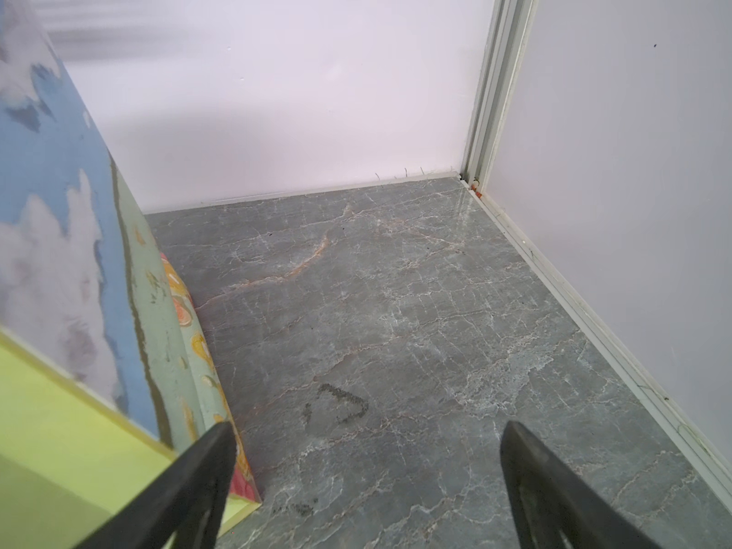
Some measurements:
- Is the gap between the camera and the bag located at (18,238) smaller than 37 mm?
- no
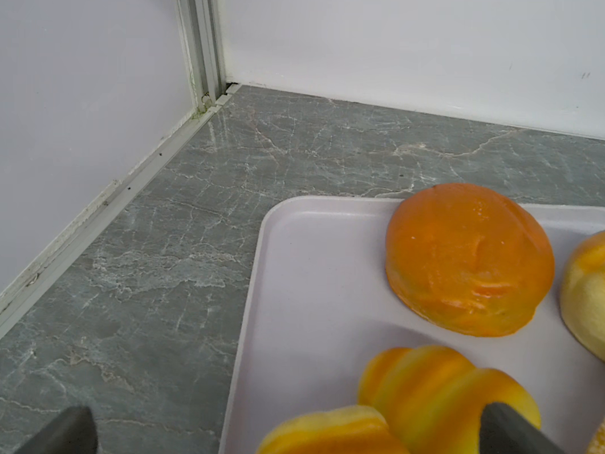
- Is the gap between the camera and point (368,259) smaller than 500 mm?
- yes
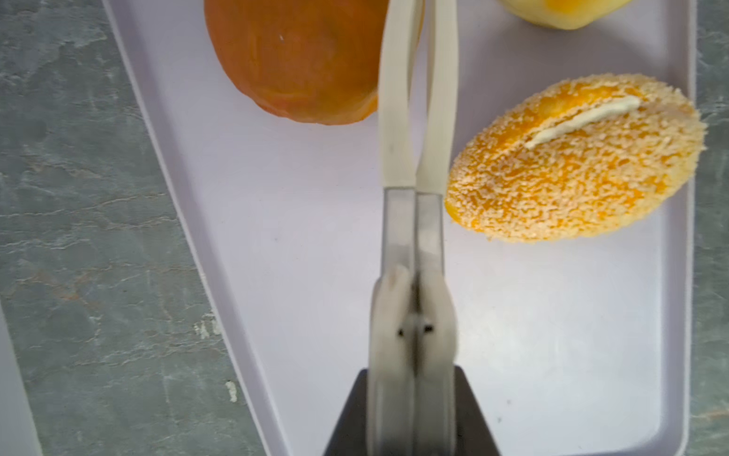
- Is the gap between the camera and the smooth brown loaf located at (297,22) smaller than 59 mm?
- no
